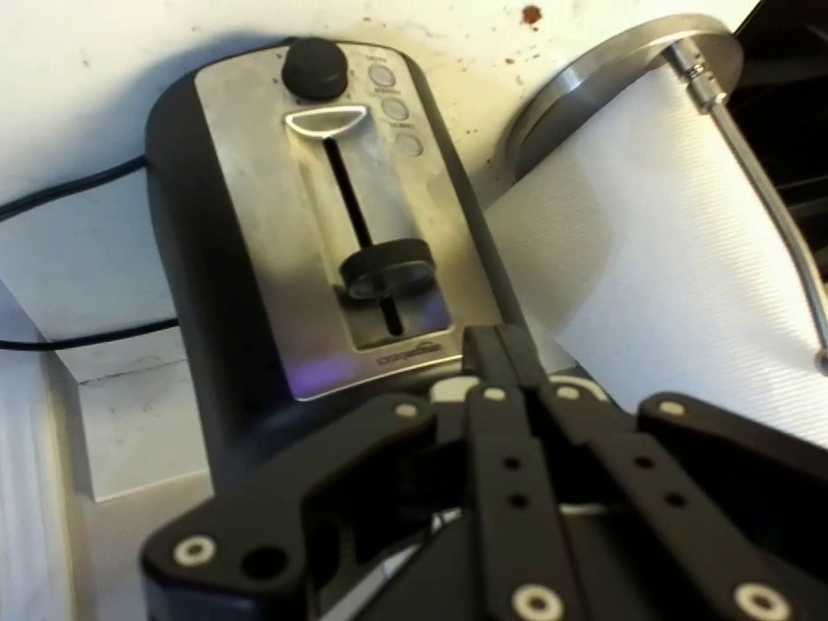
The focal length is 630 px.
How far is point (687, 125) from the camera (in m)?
0.378
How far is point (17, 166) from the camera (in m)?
0.321
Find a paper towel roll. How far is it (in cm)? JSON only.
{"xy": [656, 258], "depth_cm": 38.0}
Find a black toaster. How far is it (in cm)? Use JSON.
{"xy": [195, 232], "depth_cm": 26.8}
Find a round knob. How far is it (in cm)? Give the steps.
Location: (315, 68)
Edges: (282, 70), (347, 70)
Size in the image = 347 - 282 = 65 px
Actual size: about 2.8 cm
Distance from the camera = focal length * actual size / size in the image = 630 * 2.8 / 65 = 27.1 cm
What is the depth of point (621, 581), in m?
0.082
